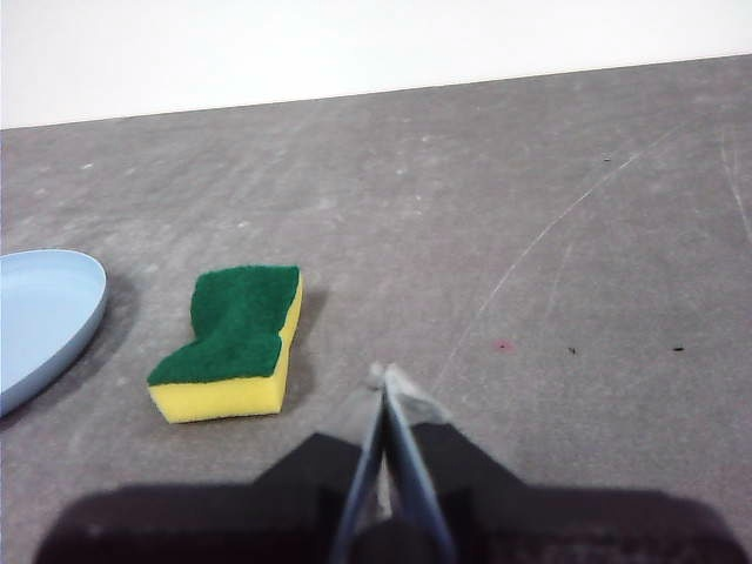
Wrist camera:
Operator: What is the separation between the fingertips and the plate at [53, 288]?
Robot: 14.9 inches
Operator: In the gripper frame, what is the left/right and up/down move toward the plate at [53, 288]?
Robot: 10.1 inches to the left; 3.2 inches down
